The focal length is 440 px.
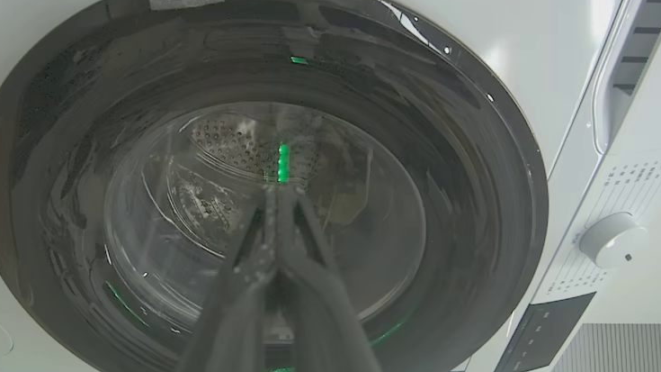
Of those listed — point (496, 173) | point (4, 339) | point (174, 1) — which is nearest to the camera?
point (174, 1)

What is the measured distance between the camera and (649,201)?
45.8 centimetres

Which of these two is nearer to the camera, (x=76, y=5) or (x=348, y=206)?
(x=76, y=5)

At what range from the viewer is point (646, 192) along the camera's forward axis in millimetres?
450

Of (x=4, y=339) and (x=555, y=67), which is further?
(x=4, y=339)

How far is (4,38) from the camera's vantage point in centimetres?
30.6

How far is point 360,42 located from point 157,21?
5.19 inches

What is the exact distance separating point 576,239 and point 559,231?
0.091 ft

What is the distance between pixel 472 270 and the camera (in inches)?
16.19

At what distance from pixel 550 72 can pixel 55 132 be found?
0.382 m

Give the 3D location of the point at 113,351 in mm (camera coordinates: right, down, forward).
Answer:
(-237, 182, 465)

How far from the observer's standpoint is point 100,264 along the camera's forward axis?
420mm

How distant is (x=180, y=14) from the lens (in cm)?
26.9

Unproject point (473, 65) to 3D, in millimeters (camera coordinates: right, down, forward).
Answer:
(94, -80, 298)

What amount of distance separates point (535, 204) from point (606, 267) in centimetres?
19.7

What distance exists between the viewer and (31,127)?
0.311 m

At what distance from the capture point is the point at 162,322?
477mm

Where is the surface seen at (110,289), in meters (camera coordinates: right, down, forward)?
(-0.227, 0.107, 0.437)

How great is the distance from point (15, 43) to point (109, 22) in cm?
10.3

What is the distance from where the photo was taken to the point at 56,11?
29.5cm

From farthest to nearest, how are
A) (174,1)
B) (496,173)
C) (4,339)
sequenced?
(4,339) → (496,173) → (174,1)

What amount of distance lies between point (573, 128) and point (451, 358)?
25.6 centimetres
